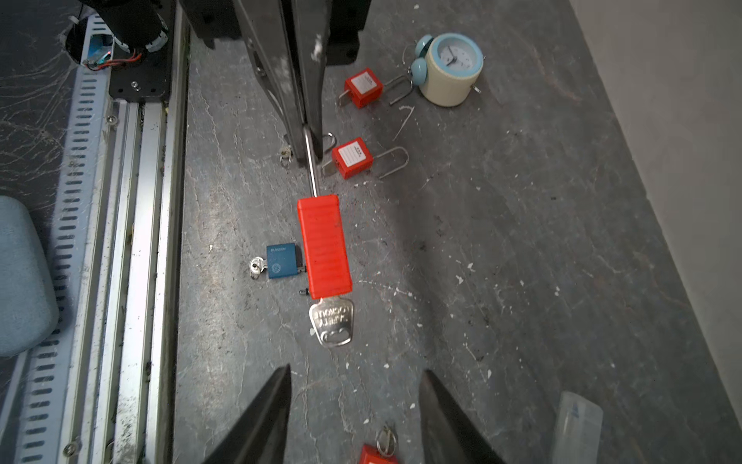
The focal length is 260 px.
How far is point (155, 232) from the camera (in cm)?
32.4
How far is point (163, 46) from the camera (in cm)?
37.3
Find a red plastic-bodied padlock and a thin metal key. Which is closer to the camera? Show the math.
Red plastic-bodied padlock: pixel (364, 87), depth ≈ 38.5 cm
Thin metal key: pixel (331, 313), depth ≈ 13.2 cm
Depths: 13.2 < 38.5
Answer: thin metal key
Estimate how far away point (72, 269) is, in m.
0.297
